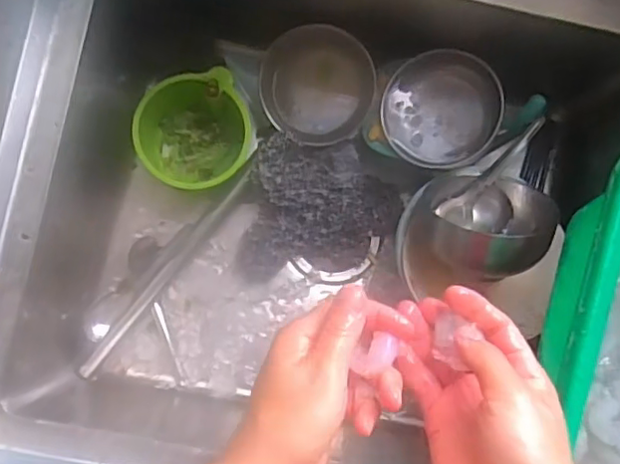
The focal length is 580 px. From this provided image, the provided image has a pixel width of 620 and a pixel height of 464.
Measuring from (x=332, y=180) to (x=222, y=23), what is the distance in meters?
0.21

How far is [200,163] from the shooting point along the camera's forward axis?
658 millimetres

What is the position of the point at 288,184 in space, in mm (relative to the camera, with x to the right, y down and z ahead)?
(-23, -51, 627)

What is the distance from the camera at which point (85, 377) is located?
0.62 m

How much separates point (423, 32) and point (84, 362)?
509 millimetres

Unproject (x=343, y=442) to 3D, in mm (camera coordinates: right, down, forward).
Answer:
(36, 230, 636)

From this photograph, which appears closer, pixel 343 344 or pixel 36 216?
pixel 343 344

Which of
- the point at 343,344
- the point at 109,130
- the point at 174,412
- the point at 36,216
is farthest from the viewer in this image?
the point at 174,412

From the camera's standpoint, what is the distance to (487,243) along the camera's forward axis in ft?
1.84

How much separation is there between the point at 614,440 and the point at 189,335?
1.386 feet

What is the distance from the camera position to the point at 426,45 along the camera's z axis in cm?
64.6

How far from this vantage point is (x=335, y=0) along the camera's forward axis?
64.3cm

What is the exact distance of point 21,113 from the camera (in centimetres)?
45.5

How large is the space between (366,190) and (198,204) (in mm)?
190

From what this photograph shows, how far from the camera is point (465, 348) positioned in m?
0.33

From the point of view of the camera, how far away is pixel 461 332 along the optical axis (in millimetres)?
345

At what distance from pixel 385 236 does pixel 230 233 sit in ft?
0.58

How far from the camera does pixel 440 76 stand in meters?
0.61

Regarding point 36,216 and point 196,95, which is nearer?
point 36,216

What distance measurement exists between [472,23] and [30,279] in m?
0.50

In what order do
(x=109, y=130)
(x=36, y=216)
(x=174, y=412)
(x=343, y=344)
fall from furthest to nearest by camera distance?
1. (x=174, y=412)
2. (x=109, y=130)
3. (x=36, y=216)
4. (x=343, y=344)

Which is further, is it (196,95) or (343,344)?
(196,95)

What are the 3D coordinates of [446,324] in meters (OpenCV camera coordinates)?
(0.083, 0.056, 0.355)
